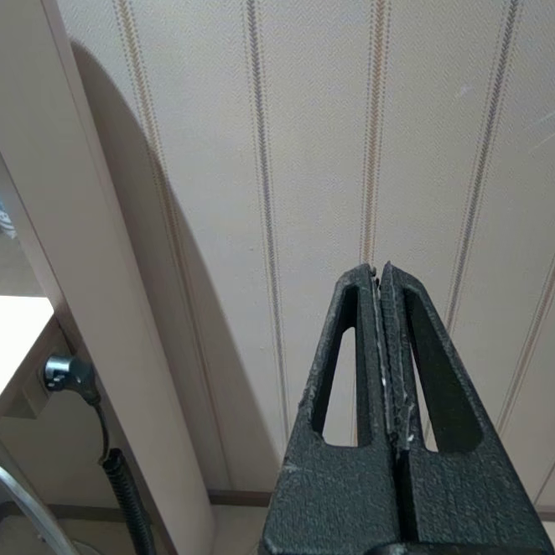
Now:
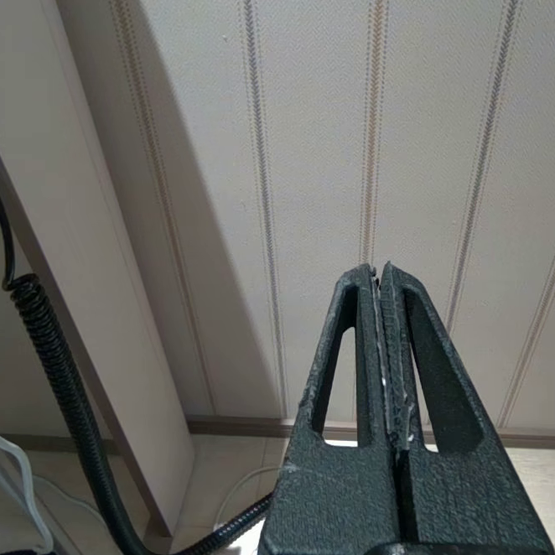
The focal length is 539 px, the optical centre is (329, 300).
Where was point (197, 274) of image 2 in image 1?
[224, 394]
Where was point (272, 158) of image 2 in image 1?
[288, 323]
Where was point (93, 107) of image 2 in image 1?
[148, 287]
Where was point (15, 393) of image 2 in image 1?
[67, 476]
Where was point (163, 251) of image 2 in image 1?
[198, 379]
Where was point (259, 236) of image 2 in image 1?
[276, 371]
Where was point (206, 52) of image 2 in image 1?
[239, 257]
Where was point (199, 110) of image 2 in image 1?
[232, 291]
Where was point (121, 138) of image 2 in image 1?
[169, 307]
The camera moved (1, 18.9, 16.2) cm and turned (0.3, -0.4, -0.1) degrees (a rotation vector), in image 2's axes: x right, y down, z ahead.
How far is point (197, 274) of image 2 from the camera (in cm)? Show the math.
Same point in image 1: (224, 394)
Lens distortion: small
Without the rotation = (224, 394) rotated by (-0.3, 0.4, 0.1) degrees = (228, 397)
Parallax in y = 397 − 274 = 123 px
Pixels from centre = 397 − 300 = 97 px
Depth = (focal length × move down − pixels from centre × move ahead) / parallax = (539 × 18.9 − 97 × 16.2) / 123 = (10187.1 − 1571.4) / 123 = 8615.7 / 123 = 70.0 cm
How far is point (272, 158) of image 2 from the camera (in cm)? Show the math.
Same point in image 1: (288, 323)
Lens distortion: small
Without the rotation = (288, 323) rotated by (-0.3, 0.4, 0.1) degrees = (292, 326)
Parallax in y = 326 − 158 = 168 px
Pixels from centre = 326 − 300 = 26 px
Depth = (focal length × move down − pixels from centre × move ahead) / parallax = (539 × 18.9 − 26 × 16.2) / 168 = (10187.1 − 421.2) / 168 = 9765.9 / 168 = 58.1 cm
